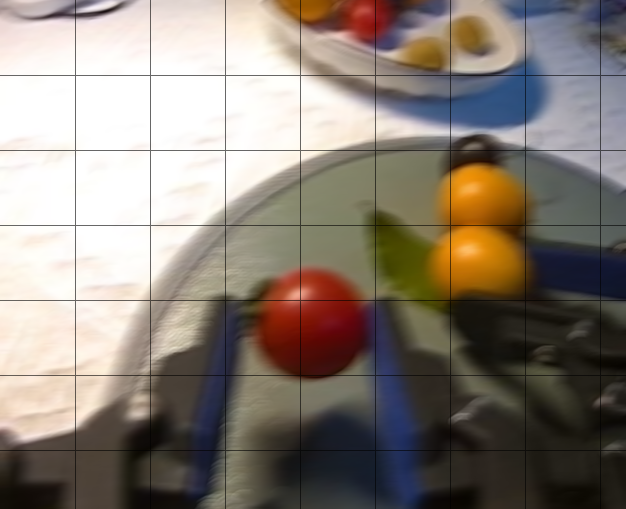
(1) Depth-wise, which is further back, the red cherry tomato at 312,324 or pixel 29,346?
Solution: pixel 29,346
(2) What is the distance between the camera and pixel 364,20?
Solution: 27.5 centimeters
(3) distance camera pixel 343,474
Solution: 13.8 centimeters
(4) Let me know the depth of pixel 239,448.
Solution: 13.8 centimeters
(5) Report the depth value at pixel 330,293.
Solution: 11.4 centimeters
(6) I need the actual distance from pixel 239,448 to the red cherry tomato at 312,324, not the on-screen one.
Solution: 5.3 centimeters
